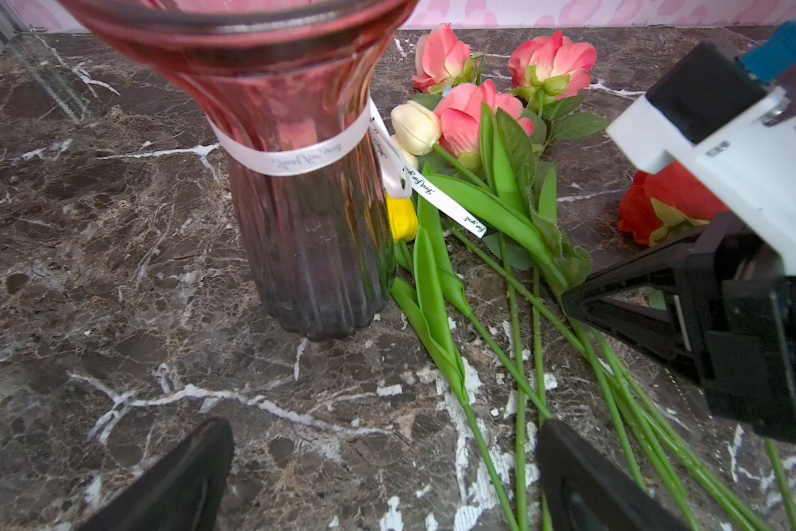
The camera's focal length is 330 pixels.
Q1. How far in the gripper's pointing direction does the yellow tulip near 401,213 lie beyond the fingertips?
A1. 7.3 inches

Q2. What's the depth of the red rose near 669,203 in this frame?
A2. 10.3 inches

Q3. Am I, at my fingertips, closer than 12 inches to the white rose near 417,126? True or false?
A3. True

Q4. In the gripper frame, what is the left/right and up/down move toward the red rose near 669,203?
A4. Right: 9.1 inches; up: 0.1 inches

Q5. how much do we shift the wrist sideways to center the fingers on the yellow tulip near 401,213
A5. Right: 0.6 inches

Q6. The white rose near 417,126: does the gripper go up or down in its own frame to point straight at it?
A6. Up

